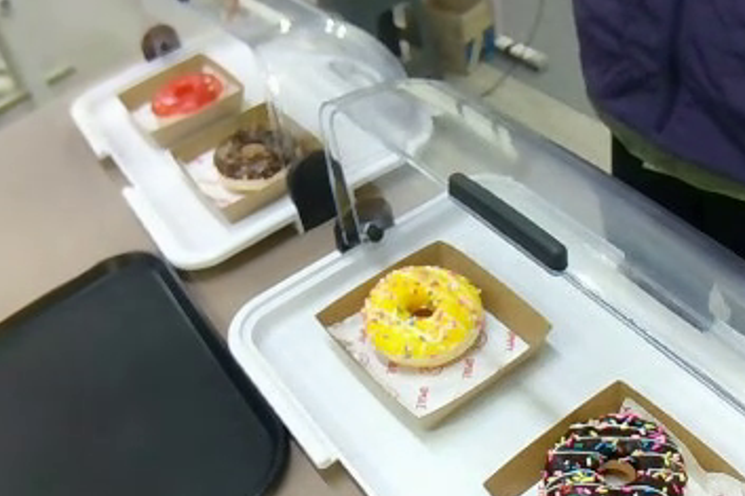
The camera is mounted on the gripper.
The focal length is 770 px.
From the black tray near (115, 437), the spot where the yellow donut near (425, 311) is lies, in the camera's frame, 25.2 centimeters to the right, 10.1 centimeters up and 0.5 centimeters forward.
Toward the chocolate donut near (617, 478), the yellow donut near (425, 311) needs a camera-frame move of 12.6 centimeters to the right, 10.8 centimeters down and 10.5 centimeters back.
